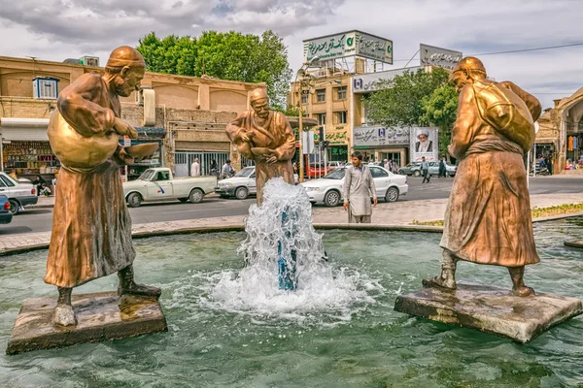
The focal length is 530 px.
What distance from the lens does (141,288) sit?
4289 mm

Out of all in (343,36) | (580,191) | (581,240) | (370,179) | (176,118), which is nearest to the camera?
(581,240)

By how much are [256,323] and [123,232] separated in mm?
1215

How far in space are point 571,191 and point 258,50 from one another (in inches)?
898

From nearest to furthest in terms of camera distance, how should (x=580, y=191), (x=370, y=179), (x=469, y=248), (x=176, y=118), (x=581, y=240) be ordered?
(x=469, y=248) < (x=581, y=240) < (x=370, y=179) < (x=580, y=191) < (x=176, y=118)

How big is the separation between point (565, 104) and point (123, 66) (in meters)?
44.6

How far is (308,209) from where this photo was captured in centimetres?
507

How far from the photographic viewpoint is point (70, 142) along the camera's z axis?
3.44 m

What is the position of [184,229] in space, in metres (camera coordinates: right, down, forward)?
(-1.74, 0.58, 8.59)

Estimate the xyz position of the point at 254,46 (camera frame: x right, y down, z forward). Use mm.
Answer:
(-2687, -10645, 38000)

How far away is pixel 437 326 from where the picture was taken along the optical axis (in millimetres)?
3873

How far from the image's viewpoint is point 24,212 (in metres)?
17.3

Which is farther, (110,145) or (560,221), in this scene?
(560,221)

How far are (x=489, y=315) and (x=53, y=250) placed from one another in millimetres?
2958

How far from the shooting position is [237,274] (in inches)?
230

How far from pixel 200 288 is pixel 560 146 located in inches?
1723

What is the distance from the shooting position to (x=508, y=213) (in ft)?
12.6

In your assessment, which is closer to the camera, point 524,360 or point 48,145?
point 524,360

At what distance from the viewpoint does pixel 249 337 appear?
376 centimetres

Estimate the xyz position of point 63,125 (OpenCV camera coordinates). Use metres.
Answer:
(-1.50, -0.45, 3.48)

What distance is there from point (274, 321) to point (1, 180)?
14.8 metres

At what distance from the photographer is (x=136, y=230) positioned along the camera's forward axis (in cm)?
915

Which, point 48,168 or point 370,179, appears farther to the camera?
point 48,168
